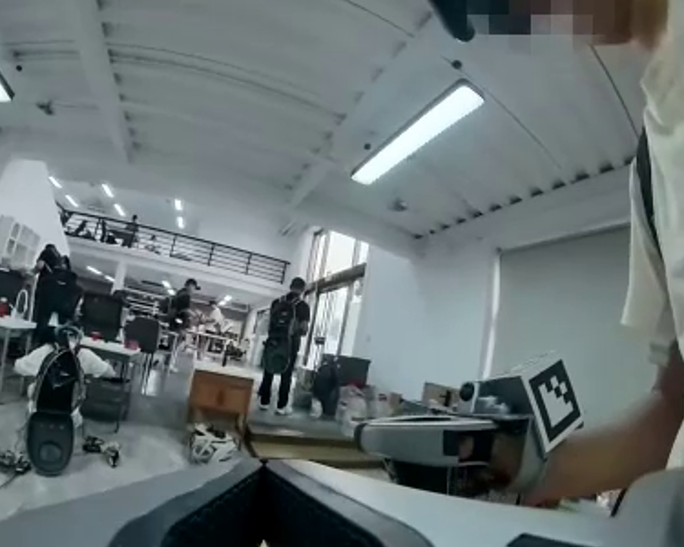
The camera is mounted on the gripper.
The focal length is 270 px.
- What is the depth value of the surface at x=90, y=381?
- 72.3 in
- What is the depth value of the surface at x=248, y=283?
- 235.3 in
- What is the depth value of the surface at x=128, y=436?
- 67.7 in
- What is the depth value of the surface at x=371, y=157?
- 84.3 in
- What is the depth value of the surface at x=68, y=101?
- 63.2 in
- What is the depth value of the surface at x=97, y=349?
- 71.4 in
